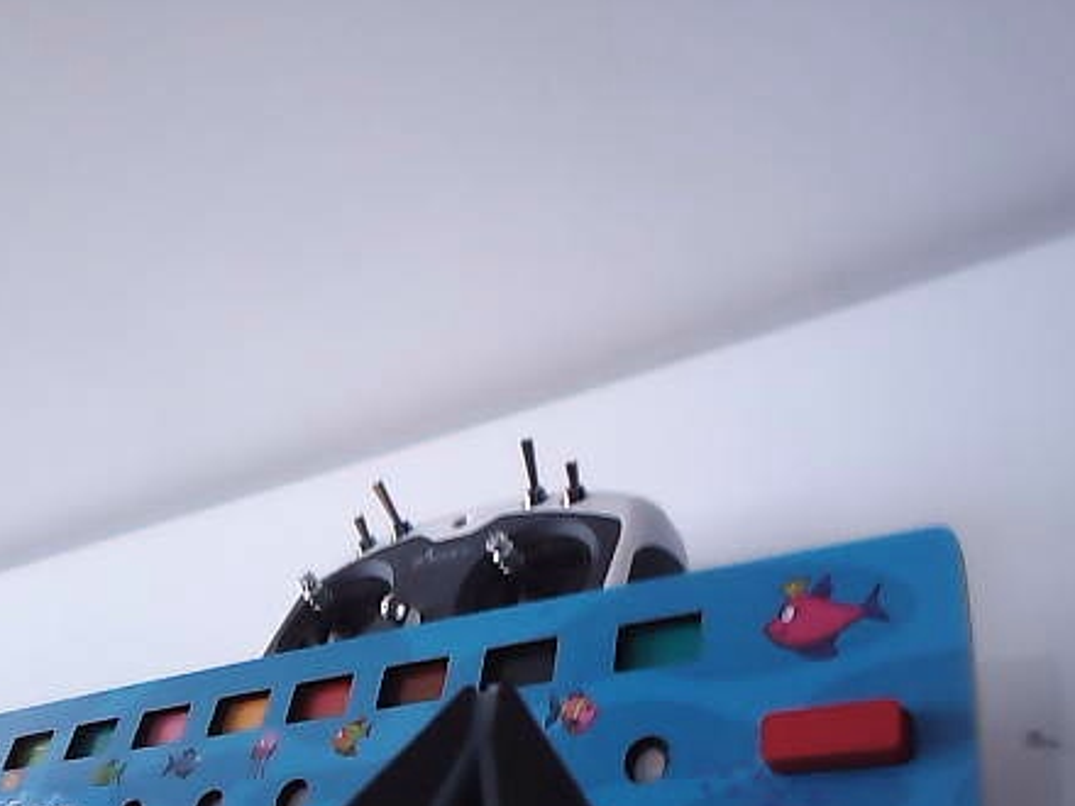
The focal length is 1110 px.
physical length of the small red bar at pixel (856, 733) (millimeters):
34
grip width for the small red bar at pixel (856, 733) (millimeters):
15
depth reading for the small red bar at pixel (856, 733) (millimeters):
248
